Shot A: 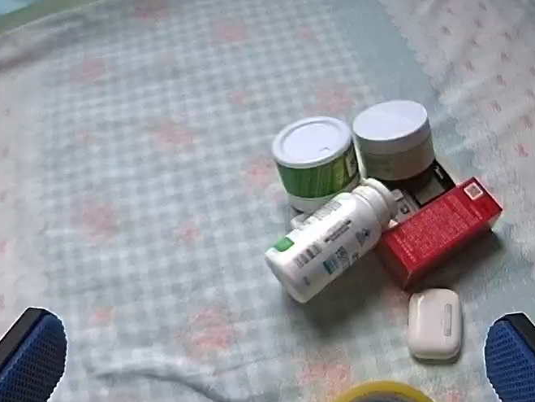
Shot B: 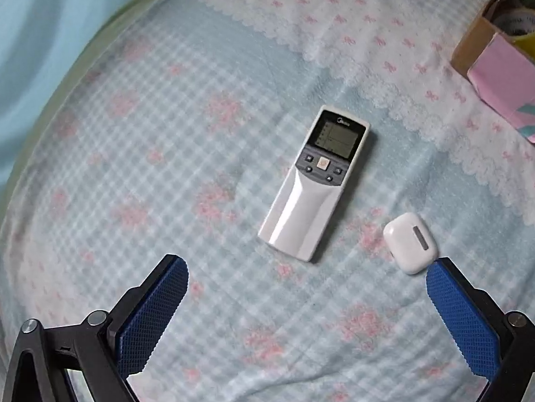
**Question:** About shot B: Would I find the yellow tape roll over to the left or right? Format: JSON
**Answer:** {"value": "right"}

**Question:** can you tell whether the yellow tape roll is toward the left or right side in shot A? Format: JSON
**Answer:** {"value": "right"}

